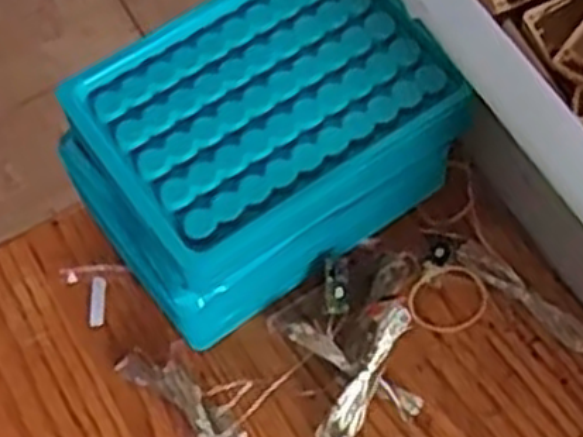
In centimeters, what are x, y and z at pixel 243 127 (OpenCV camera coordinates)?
(-1.7, -3.3, 37.0)

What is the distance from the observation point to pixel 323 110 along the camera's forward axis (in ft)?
1.22

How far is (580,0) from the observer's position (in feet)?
1.09

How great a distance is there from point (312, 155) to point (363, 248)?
76mm

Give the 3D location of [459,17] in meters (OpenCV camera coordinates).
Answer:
(0.055, -0.066, 0.336)

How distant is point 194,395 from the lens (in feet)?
1.28

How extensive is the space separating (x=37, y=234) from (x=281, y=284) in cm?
11.5

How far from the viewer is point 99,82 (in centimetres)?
38.1

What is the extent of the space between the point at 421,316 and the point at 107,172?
0.450 feet

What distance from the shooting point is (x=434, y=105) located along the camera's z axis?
367 millimetres

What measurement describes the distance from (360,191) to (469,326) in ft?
0.26

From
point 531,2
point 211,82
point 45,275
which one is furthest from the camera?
point 45,275

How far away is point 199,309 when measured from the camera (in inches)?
14.99

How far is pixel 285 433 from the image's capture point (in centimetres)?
39.3

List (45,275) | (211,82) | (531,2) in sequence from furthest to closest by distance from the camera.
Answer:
(45,275) > (211,82) > (531,2)

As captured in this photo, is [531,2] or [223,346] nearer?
[531,2]

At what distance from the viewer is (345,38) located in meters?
0.39

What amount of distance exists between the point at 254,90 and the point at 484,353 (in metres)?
0.14

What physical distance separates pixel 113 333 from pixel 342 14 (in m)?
0.16

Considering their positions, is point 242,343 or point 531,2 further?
point 242,343

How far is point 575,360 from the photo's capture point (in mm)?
403

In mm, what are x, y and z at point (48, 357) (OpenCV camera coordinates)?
(-100, 57, 416)

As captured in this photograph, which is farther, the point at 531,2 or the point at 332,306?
the point at 332,306
